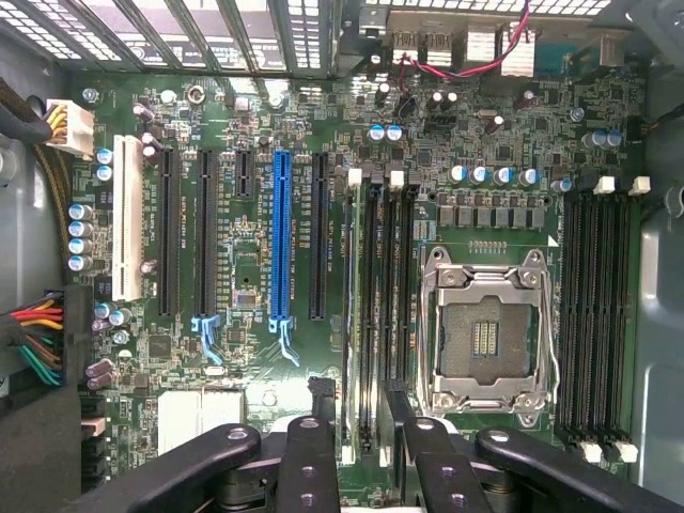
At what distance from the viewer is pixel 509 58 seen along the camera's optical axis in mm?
208

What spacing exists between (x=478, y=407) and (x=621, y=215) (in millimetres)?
137

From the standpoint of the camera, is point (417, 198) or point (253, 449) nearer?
point (253, 449)

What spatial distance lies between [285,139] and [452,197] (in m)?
0.099

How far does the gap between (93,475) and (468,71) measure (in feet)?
0.965

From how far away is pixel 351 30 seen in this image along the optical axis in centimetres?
21.3

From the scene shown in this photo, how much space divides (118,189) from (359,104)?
0.137 metres

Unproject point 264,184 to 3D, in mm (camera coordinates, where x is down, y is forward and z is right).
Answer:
(-43, 234, -43)

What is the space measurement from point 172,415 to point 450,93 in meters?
0.229

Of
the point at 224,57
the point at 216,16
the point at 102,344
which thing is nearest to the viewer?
the point at 216,16

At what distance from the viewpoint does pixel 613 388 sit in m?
0.242

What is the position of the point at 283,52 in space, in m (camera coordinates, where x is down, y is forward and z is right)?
(-0.101, 0.203, -0.028)

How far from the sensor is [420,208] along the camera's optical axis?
0.238 m

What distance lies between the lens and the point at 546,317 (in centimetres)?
24.1

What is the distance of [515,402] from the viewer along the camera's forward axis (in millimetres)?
238

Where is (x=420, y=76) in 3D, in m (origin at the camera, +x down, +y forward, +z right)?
(-0.104, 0.234, 0.044)

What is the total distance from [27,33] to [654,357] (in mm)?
360

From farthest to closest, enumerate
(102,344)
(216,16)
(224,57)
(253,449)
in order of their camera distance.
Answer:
(102,344) > (224,57) > (216,16) > (253,449)

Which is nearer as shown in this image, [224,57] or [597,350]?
[224,57]

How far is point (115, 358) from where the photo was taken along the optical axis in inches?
9.19

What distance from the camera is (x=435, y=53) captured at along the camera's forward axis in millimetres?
220

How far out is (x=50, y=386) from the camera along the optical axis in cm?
20.4

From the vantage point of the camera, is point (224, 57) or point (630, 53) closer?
point (224, 57)
